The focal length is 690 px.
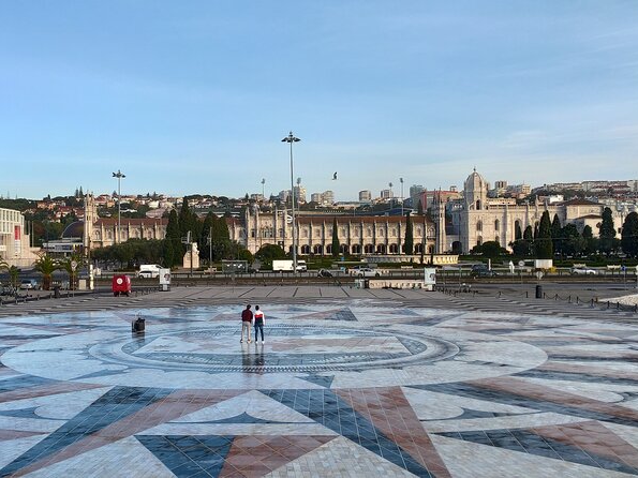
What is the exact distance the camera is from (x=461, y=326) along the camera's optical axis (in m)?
26.7

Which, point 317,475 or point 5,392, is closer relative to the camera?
point 317,475

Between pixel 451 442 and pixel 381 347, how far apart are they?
9.81 meters

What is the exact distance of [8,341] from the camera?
22.7 m

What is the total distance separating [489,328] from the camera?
2611 centimetres

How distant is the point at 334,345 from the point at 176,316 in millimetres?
11475

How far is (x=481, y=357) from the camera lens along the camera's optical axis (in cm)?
1934

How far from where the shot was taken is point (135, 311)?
109ft

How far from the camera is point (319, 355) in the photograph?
1952cm

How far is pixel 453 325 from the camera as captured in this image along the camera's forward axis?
27074mm

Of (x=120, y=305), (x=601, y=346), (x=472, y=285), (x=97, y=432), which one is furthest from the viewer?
(x=472, y=285)

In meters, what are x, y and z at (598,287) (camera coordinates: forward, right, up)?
(51.41, 20.54, -3.59)

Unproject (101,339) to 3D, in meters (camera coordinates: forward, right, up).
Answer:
(23.07, -7.27, -3.35)

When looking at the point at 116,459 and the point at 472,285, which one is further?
the point at 472,285

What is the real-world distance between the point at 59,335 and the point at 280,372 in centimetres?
1069

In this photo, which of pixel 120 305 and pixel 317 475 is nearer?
pixel 317 475

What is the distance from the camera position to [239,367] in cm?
1781

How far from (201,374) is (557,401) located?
8149 mm

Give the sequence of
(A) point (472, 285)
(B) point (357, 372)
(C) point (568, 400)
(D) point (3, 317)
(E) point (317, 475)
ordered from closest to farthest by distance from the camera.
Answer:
(E) point (317, 475) < (C) point (568, 400) < (B) point (357, 372) < (D) point (3, 317) < (A) point (472, 285)

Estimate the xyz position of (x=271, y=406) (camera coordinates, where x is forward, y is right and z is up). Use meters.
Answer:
(13.52, -0.92, -3.27)

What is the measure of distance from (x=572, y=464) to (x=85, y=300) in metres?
34.0

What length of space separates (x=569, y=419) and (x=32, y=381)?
462 inches

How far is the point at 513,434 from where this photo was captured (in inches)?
459
